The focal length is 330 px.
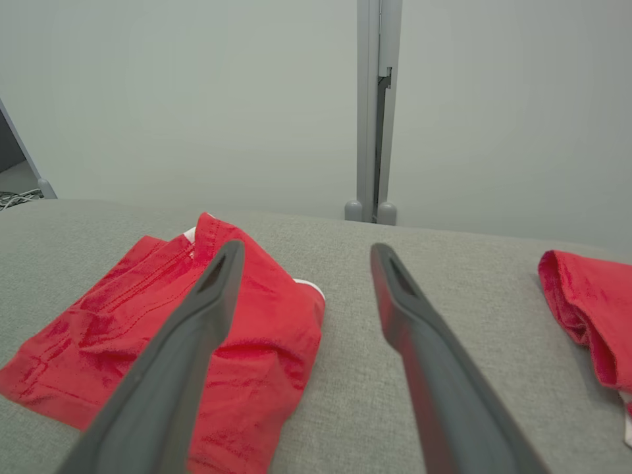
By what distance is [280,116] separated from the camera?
25.26 inches

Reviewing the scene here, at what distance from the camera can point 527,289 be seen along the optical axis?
289 millimetres

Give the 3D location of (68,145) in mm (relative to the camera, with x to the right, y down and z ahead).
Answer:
(-690, -257, 863)

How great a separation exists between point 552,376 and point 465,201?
0.47 meters

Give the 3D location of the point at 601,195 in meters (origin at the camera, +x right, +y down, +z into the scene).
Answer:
(0.499, -0.072, 0.556)

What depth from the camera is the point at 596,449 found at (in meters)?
0.18

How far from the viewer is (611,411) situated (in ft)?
0.64

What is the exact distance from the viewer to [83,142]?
839 millimetres

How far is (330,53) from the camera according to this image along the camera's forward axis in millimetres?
551

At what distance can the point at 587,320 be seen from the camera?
0.23 m

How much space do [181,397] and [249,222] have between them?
0.37 meters

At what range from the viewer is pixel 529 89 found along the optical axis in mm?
500

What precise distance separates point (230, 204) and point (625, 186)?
792 mm

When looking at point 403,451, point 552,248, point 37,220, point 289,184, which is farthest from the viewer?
point 289,184

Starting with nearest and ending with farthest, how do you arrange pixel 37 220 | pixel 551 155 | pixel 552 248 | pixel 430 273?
1. pixel 430 273
2. pixel 552 248
3. pixel 37 220
4. pixel 551 155

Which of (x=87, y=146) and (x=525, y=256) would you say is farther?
(x=87, y=146)

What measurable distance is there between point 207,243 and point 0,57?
0.99 meters

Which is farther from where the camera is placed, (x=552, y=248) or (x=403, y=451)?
(x=552, y=248)

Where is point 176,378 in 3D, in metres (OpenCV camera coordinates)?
(-0.028, 0.028, 0.063)

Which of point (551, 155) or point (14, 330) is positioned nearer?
point (14, 330)

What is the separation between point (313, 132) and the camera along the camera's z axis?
64.0 centimetres

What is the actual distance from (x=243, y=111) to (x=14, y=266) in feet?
1.53

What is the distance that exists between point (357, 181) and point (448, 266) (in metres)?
0.39
